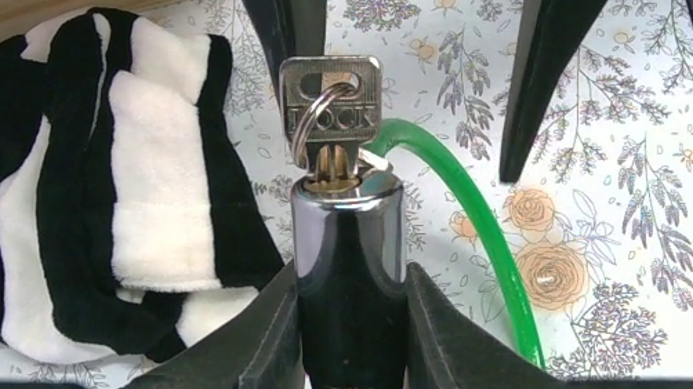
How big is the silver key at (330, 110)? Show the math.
Actual size ≈ 2.2 cm
Endpoints: (330, 57), (330, 180)
Size in the image = 180 - 57 = 123 px
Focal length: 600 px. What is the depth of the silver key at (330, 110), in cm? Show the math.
Distance from the camera = focal length · actual size / size in the image = 600 · 2.2 / 123 = 10.7 cm
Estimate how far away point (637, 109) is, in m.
0.367
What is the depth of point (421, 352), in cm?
9.0
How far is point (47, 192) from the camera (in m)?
0.347
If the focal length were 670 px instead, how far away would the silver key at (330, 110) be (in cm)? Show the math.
Distance from the camera = focal length · actual size / size in the image = 670 · 2.2 / 123 = 12.0 cm
